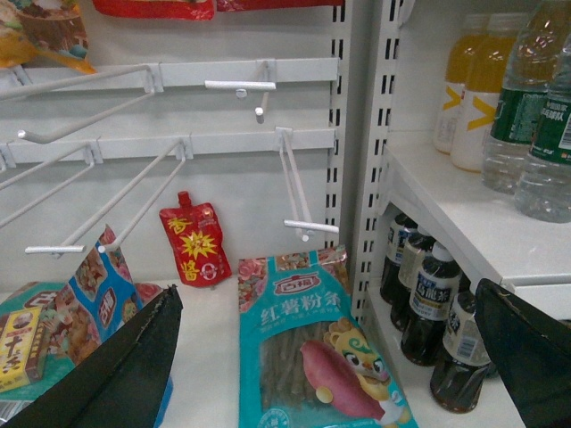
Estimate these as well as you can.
**Question:** Does the red pouch fit in 0.2 m of space side to side?
**Answer:** yep

**Question:** Say which is nearer to the lens: the red pouch or the teal snack bag.
**Answer:** teal snack bag

**Question:** how far between the teal snack bag and the red pouch
Give it in meters.
**Answer:** 0.285

